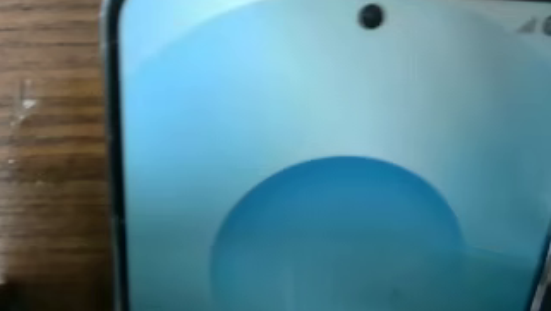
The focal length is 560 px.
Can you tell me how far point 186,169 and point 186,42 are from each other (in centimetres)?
1.9

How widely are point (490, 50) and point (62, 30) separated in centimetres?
6.2

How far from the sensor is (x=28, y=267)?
0.318 feet

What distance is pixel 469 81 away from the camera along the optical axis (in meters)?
0.08

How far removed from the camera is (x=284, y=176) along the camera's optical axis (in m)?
0.09

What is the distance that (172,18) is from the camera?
7.5 centimetres

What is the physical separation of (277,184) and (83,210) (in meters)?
0.03

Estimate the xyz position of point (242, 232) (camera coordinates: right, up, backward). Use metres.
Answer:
(-0.005, -0.012, -0.089)

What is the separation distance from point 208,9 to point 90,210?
40 millimetres

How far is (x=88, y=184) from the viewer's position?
9.1 cm

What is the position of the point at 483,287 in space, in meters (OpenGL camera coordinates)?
(0.035, -0.022, -0.096)

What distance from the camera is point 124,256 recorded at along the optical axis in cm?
9.1

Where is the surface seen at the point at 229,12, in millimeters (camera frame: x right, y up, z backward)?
(-6, 20, -75)

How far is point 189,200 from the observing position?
0.09m

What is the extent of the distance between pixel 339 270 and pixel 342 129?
0.082ft

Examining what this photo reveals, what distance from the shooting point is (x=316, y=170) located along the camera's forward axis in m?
0.09

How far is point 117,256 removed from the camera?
0.300 ft
